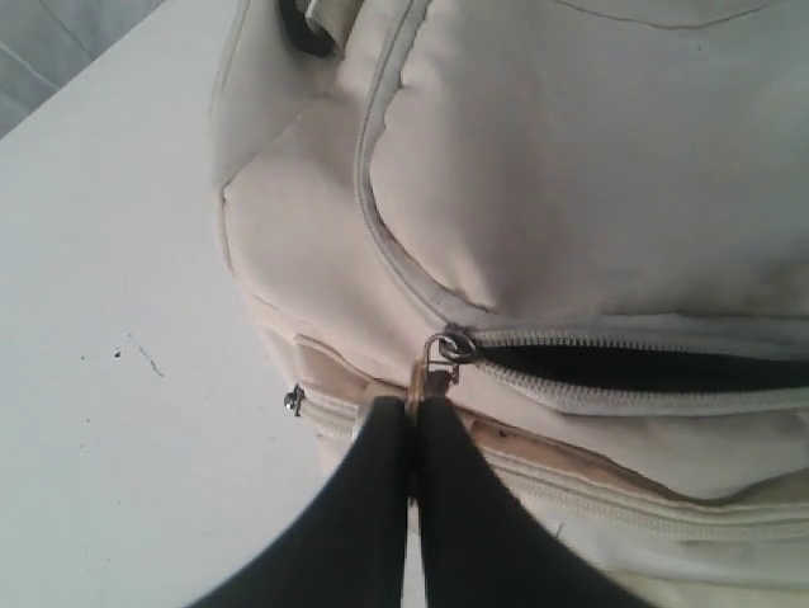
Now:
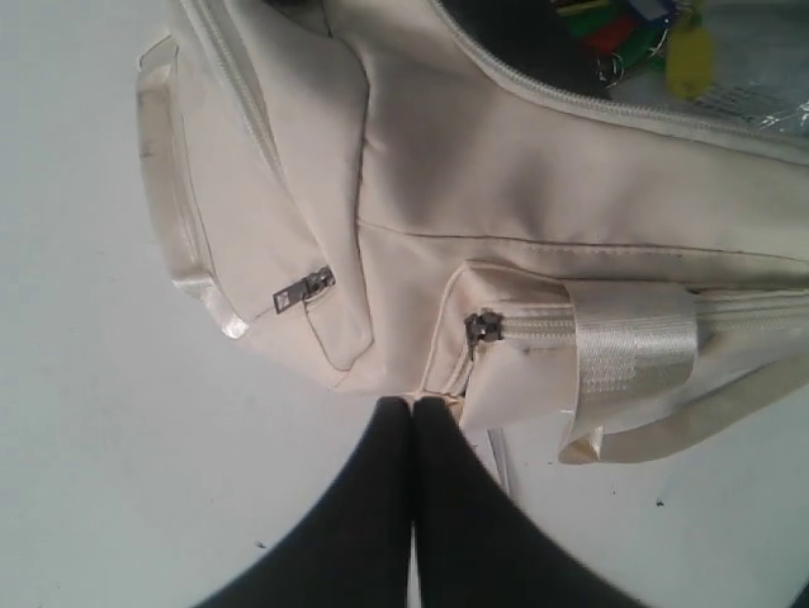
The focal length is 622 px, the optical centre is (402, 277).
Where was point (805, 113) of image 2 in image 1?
out of view
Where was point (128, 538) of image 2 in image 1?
out of view
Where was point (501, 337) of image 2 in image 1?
moved
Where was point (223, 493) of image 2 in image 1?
out of view
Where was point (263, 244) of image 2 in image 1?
hidden
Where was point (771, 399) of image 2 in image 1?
out of view
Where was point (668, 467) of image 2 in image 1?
out of view
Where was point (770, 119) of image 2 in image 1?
out of view
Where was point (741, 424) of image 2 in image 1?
out of view
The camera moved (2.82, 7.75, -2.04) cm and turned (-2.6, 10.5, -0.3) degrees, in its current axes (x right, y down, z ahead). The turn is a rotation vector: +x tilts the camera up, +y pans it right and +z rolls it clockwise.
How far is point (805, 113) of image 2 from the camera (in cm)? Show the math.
In image 1: out of view, so can't triangulate
Estimated depth: about 29.9 cm
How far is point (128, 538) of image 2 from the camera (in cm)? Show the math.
In image 1: out of view, so can't triangulate
Estimated depth: about 34.0 cm
